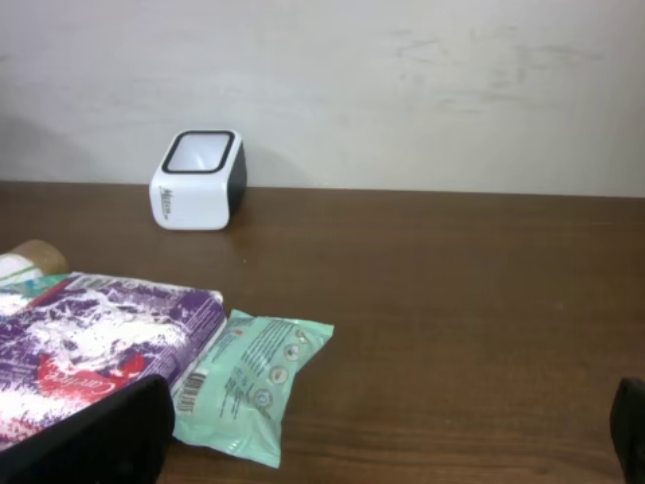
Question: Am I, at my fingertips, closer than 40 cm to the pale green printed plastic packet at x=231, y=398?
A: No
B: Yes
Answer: B

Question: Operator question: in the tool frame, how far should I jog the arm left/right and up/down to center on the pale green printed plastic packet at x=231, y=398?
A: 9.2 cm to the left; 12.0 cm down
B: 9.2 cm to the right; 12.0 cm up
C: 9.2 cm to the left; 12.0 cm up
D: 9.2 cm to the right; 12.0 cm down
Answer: A

